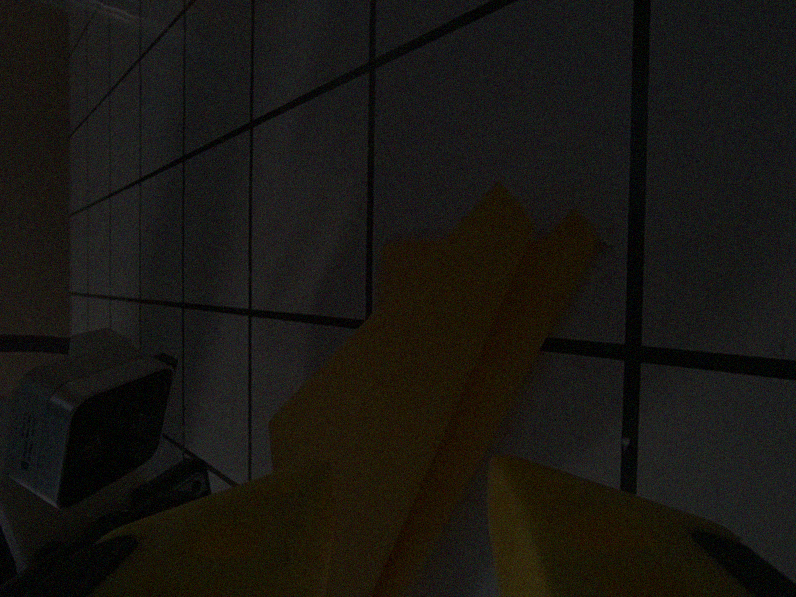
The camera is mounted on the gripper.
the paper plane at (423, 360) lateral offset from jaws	0.5 cm to the right
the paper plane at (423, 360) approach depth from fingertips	5.0 cm
